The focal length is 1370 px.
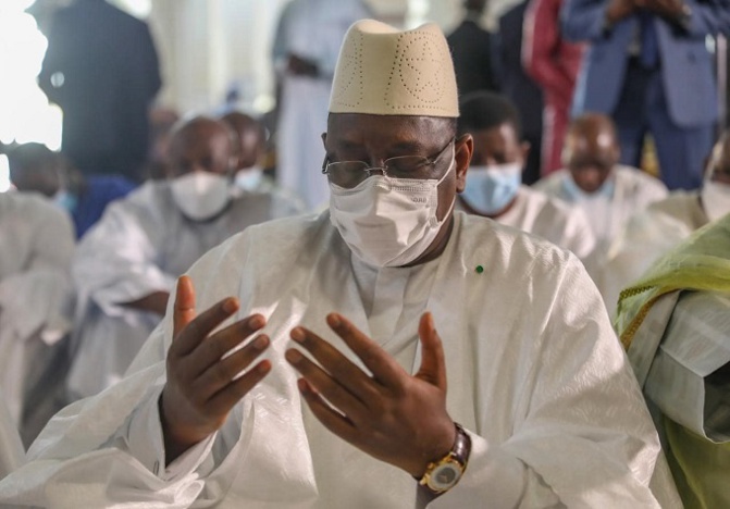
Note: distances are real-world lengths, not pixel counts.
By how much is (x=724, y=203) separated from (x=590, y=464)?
2.70 metres

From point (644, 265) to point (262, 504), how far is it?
2597 millimetres

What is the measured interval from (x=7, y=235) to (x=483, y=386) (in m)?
3.88

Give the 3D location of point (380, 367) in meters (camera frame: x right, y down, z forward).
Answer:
(0.03, 0.20, 2.43)

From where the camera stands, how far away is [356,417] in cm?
244

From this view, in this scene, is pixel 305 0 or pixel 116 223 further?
pixel 305 0

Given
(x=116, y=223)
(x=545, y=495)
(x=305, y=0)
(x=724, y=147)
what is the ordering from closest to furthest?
(x=545, y=495), (x=724, y=147), (x=116, y=223), (x=305, y=0)

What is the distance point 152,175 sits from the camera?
9.58 m

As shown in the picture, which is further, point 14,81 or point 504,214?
point 14,81

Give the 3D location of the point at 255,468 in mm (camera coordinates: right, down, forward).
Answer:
(-231, 450, 2891)

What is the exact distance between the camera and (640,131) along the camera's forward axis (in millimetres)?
7578

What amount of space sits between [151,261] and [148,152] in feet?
11.1

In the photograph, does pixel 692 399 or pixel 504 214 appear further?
pixel 504 214

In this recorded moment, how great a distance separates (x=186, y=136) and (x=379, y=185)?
3558 millimetres

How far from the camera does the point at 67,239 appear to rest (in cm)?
650

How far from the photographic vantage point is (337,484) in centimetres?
297

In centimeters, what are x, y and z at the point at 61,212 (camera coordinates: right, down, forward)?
(-144, -20, 654)

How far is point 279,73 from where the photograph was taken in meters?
9.66

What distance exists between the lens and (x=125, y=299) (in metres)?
6.11

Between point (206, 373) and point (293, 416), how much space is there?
478 millimetres

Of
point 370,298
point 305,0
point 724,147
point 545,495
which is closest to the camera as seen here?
point 545,495

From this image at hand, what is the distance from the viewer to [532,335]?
2.98m

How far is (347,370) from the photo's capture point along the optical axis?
2414 mm
